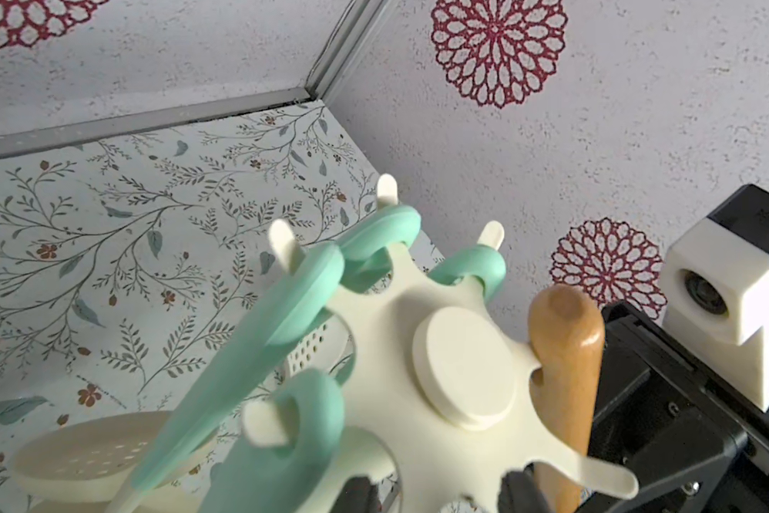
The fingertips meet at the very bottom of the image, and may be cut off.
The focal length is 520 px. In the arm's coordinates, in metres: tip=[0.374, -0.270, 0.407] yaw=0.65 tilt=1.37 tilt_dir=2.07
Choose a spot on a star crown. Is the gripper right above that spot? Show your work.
Star crown: at (461, 366)
Spot straight below the gripper: (452, 499)
Gap right in the image ≈ 0.000 m
Gap up in the image ≈ 0.025 m
Image right, in the arm's axes = (cos(yaw), sin(yaw)) = (cos(0.65), sin(0.65)) = (0.796, 0.605)
Image up, in the arm's axes = (-sin(yaw), cos(yaw)) = (-0.605, 0.796)
Move = gap right · image right + gap up · image up = 0.000 · (0.796, 0.605) + 0.025 · (-0.605, 0.796) = (-0.015, 0.020) m
Goal = tip + move = (0.374, -0.270) + (-0.015, 0.020) = (0.359, -0.250) m
Length of the move = √((-0.015)² + 0.020²) = 0.025 m
Lined up (within 0.02 m)? 0.025 ≥ 0.02, so no
